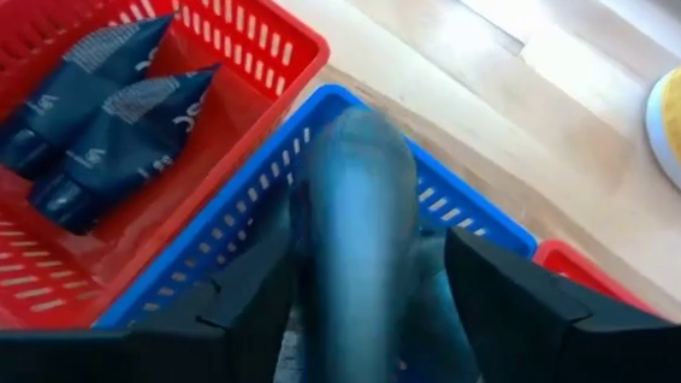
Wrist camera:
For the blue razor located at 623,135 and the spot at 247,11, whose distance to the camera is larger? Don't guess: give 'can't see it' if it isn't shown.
can't see it

Give a pixel on a blue basket, and its distance along the optical axis in centimetres. Don't guess: give 'can't see it' if it isn't shown.
229,225, 15.6 cm

Which is closer: the spot at 551,131, the blurred grey tube located at 361,225? Don't guess: give 'can't see it' if it isn't shown.
blurred grey tube located at 361,225

Quick one: depth of the spot at 460,66? Use centimetres. Just the number.
24.6

